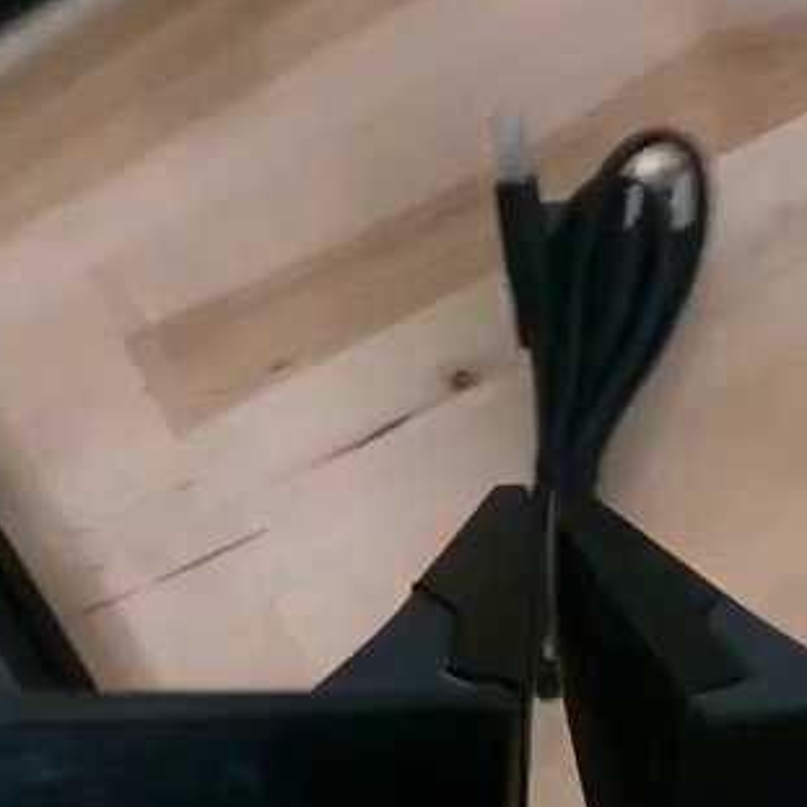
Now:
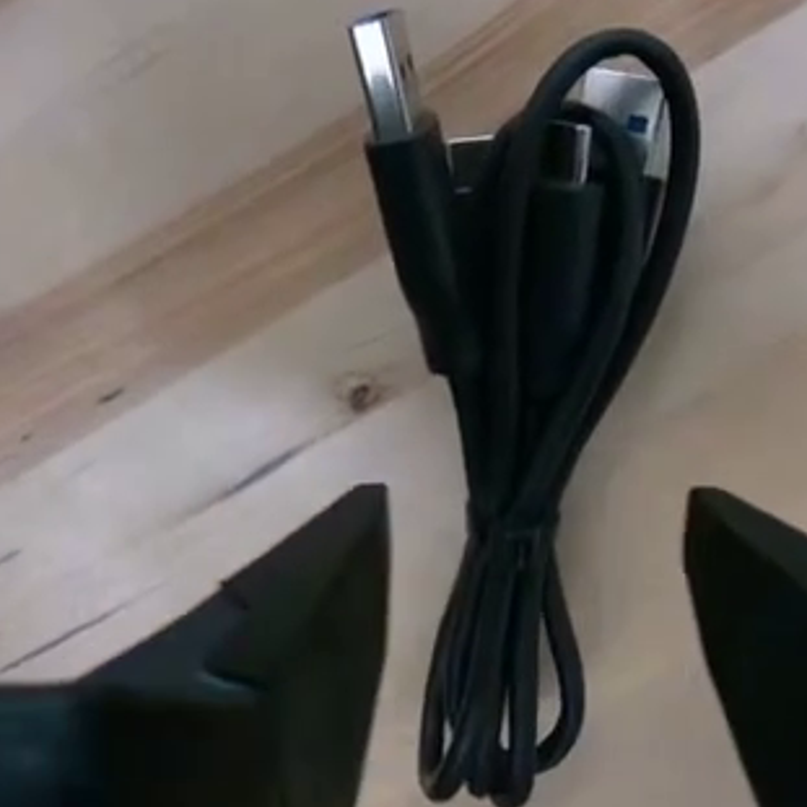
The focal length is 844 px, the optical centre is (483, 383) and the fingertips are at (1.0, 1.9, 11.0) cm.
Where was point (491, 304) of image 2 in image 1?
[565, 306]
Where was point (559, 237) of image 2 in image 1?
[611, 263]
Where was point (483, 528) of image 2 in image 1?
[548, 474]
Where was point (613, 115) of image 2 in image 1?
[655, 185]
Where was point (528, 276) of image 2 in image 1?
[591, 288]
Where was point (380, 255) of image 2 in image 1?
[486, 272]
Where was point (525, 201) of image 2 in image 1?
[592, 234]
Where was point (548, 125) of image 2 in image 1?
[609, 188]
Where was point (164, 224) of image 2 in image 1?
[337, 243]
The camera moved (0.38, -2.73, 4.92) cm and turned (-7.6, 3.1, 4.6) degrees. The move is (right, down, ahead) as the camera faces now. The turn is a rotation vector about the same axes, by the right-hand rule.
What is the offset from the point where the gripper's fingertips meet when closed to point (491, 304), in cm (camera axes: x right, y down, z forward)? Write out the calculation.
Match in image 1: (565, 306)
Lens distortion: small
Corrected for the turn = (565, 306) rotated by (7.6, -3.1, -4.6) degrees = (509, 187)
Disparity in y = 187 - 304 = -117 px
Pixels from centre = 187 - 383 = -196 px
Depth = (focal length × move down - pixels from centre × move ahead) / disparity = (844 × (-2.73) - (-196) × 4.92) / (-117) = (-2304.12 - (-964.32)) / (-117) = -1339.8 / (-117) = 11.5 cm
Right of the camera = (x - centre x) × depth / focal length = (491 - 483) × 11.5 / 844 = 0.1 cm
Down from the camera = (y - centre y) × depth / focal length = (304 - 383) × 11.5 / 844 = -1.1 cm
Offset = (right, down, depth) - fingertips = (0.1, -1.1, 11.5) - (1.0, 1.9, 11.0) = (-0.9, -3.0, 0.5) cm
Between the fingers? no
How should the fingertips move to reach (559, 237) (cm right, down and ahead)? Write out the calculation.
Match in image 1: (611, 263)
Lens distortion: small
Corrected for the turn = (611, 263) rotated by (7.6, -3.1, -4.6) degrees = (553, 139)
Disparity in y = 139 - 237 = -98 px
Pixels from centre = 139 - 383 = -244 px
Depth = (focal length × move down - pixels from centre × move ahead) / disparity = (844 × (-2.73) - (-244) × 4.92) / (-98) = (-2304.12 - (-1200.48)) / (-98) = -1103.64 / (-98) = 11.3 cm
Right of the camera = (x - centre x) × depth / focal length = (559 - 483) × 11.3 / 844 = 1.0 cm
Down from the camera = (y - centre y) × depth / focal length = (237 - 383) × 11.3 / 844 = -2.0 cm
Offset = (right, down, depth) - fingertips = (1.0, -2.0, 11.3) - (1.0, 1.9, 11.0) = (0.0, -3.9, 0.3) cm
Between the fingers? no
